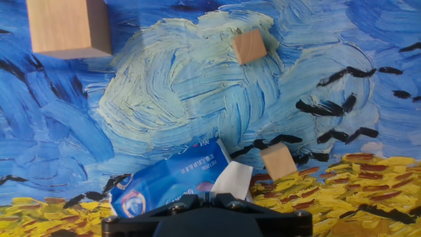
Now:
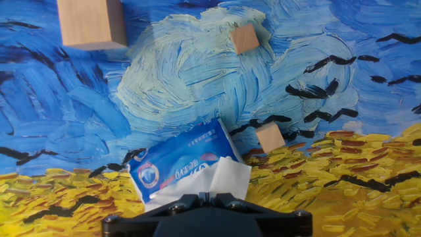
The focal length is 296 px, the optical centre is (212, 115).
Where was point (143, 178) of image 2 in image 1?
[129, 209]
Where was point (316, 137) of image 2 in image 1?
[331, 160]
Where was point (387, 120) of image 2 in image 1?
[411, 140]
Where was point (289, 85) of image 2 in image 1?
[300, 101]
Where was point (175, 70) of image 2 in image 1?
[168, 82]
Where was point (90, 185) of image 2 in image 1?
[65, 218]
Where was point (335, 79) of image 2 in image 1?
[352, 94]
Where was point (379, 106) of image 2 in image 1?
[403, 125]
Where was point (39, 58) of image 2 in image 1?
[8, 67]
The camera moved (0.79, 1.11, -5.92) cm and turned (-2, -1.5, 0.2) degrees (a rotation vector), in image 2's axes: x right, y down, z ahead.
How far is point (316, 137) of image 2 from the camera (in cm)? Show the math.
Same point in image 1: (331, 160)
Lens distortion: small
Corrected for the turn = (331, 160) rotated by (2, 1.5, -0.2) degrees = (340, 149)
Shift in x = 340 - 316 = 24 px
Pixels from centre = 340 - 212 = 128 px
Depth = (focal length * move right - pixels from centre * move ahead) / shift = (296 * 0.79 - 128 * (-5.92)) / 24 = (233.84 - (-757.76)) / 24 = 991.6 / 24 = 41.3 cm
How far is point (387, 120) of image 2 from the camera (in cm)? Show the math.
Same point in image 1: (411, 140)
Lens distortion: small
Corrected for the turn = (411, 140) rotated by (2, 1.5, -0.2) degrees = (422, 129)
Shift in x = 422 - 387 = 35 px
Pixels from centre = 422 - 212 = 210 px
Depth = (focal length * move right - pixels from centre * move ahead) / shift = (296 * 0.79 - 210 * (-5.92)) / 35 = (233.84 - (-1243.2)) / 35 = 1477.04 / 35 = 42.2 cm
